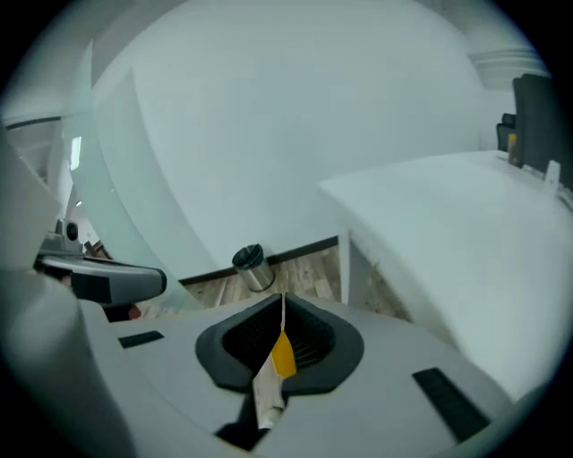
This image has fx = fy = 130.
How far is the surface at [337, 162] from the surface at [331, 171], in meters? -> about 0.073 metres
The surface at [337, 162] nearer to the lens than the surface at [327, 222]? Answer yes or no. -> yes
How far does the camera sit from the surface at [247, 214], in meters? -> about 0.993 metres
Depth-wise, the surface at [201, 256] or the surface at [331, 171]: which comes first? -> the surface at [331, 171]
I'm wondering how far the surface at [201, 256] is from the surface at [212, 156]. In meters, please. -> about 0.879 metres
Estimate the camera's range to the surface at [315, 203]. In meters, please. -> about 0.992 metres
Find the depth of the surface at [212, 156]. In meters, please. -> about 0.786 metres
